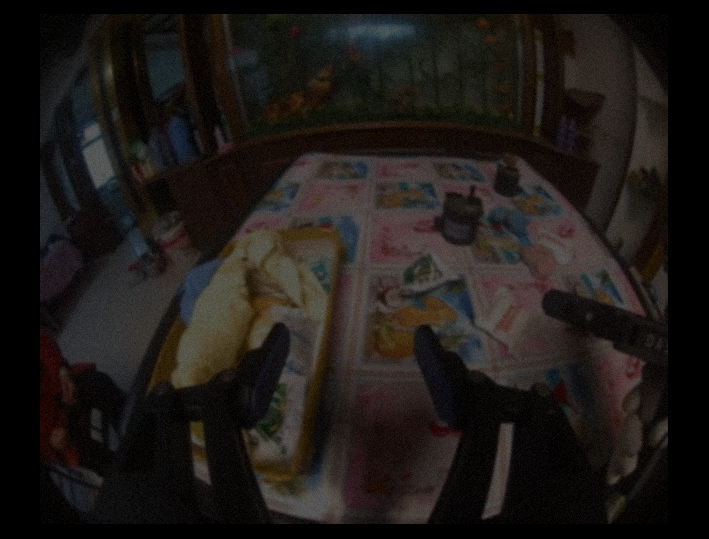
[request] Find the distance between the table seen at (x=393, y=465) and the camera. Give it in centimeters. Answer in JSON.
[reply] {"result_cm": 15.2}
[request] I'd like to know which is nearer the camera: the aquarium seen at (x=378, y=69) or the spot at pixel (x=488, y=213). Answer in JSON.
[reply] {"result": "spot at pixel (x=488, y=213)"}
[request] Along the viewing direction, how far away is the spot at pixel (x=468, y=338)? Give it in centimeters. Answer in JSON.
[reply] {"result_cm": 23.2}
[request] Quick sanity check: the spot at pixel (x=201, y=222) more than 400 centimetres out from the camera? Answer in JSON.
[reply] {"result": false}
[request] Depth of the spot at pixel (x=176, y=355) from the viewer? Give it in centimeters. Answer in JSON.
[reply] {"result_cm": 21.9}
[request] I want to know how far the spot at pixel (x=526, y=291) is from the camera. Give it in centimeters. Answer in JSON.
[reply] {"result_cm": 26.3}
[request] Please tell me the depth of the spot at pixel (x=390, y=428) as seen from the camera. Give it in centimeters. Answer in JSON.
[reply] {"result_cm": 17.8}
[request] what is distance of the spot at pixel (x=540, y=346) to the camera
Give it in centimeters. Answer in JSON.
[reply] {"result_cm": 20.4}
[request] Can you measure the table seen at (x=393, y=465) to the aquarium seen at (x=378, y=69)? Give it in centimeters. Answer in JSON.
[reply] {"result_cm": 151.1}
